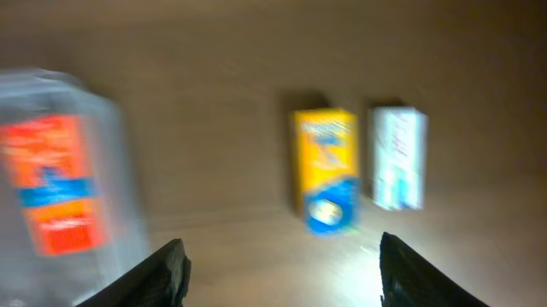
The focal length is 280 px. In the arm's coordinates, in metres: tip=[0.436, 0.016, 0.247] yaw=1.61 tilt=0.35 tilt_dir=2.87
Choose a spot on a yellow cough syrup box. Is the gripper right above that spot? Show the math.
Yellow cough syrup box: pixel (327, 177)
Where the gripper would land: (248, 161)
Offset right in the picture ≈ 0.088 m
Offset up in the picture ≈ -0.014 m
Picture right, in the arm's axes = (cos(yaw), sin(yaw)) = (cos(1.61), sin(1.61)) = (-0.039, 0.999)
Picture up, in the arm's axes = (-sin(yaw), cos(yaw)) = (-0.999, -0.039)
Move = offset right * picture right + offset up * picture up = 0.088 * (-0.039, 0.999) + (-0.014) * (-0.999, -0.039) = (0.011, 0.088) m
Target = tip + move = (0.436, 0.016) + (0.011, 0.088) = (0.447, 0.104) m
Distance to move = sqrt(0.011^2 + 0.088^2) = 0.089 m
Lined up (within 0.02 m)? 0.089 >= 0.02, so no
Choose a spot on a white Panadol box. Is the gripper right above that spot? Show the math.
White Panadol box: pixel (399, 123)
Where the gripper would land: (248, 161)
Offset right in the picture ≈ 0.181 m
Offset up in the picture ≈ 0.049 m
Picture right, in the arm's axes = (cos(yaw), sin(yaw)) = (cos(1.61), sin(1.61)) = (-0.039, 0.999)
Picture up, in the arm's axes = (-sin(yaw), cos(yaw)) = (-0.999, -0.039)
Move = offset right * picture right + offset up * picture up = 0.181 * (-0.039, 0.999) + 0.049 * (-0.999, -0.039) = (-0.056, 0.179) m
Target = tip + move = (0.436, 0.016) + (-0.056, 0.179) = (0.380, 0.195) m
Distance to move = sqrt((-0.056)^2 + 0.179^2) = 0.188 m
Lined up (within 0.02 m)? 0.188 >= 0.02, so no
